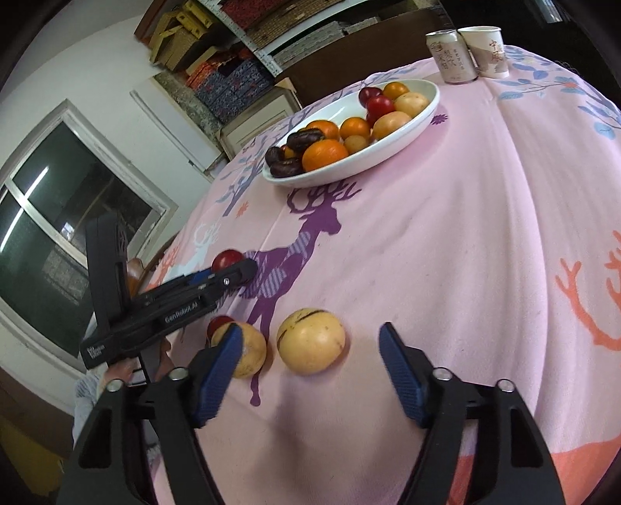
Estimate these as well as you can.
The spot at pixel (430, 167) to the spot at pixel (470, 161), how far? (Unit: m)
0.038 m
quick check: the spot at pixel (403, 103) or the spot at pixel (170, 447) closer to cam?
The spot at pixel (170, 447)
Distance between the spot at pixel (403, 103) and the spot at pixel (119, 293) please
(Unit: m)
0.306 m
